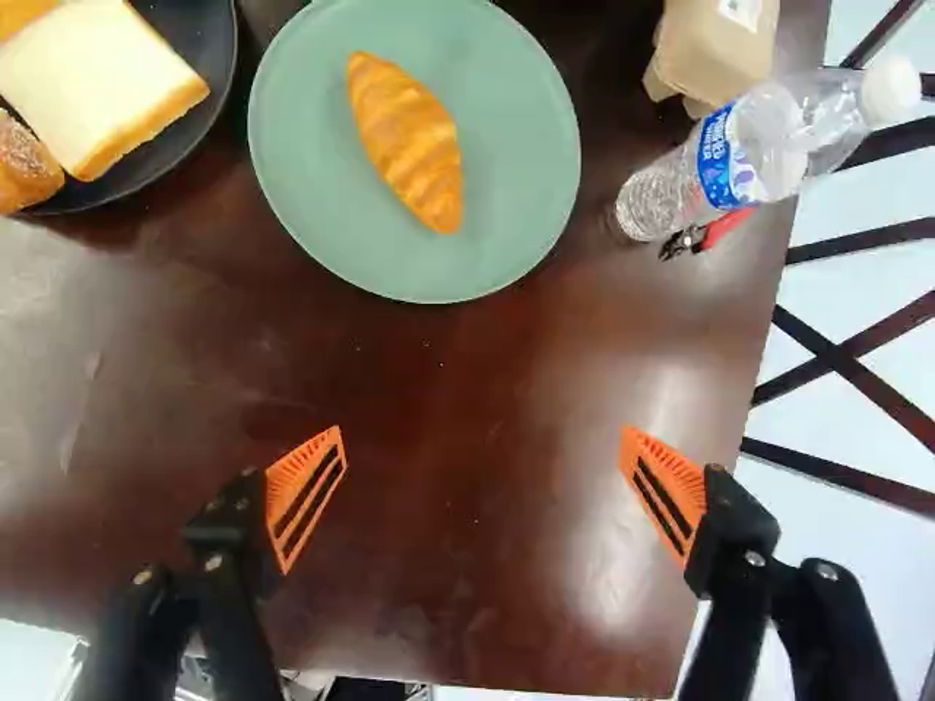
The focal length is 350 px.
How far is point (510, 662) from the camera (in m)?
0.31
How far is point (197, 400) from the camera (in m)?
0.26
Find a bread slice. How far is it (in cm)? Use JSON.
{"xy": [105, 66], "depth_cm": 22.3}
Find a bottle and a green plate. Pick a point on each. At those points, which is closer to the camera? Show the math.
Bottle: at (786, 132), depth ≈ 18.4 cm
Green plate: at (482, 64), depth ≈ 28.8 cm
Compare the depths: 18.4 < 28.8
Closer: bottle
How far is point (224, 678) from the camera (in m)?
0.08
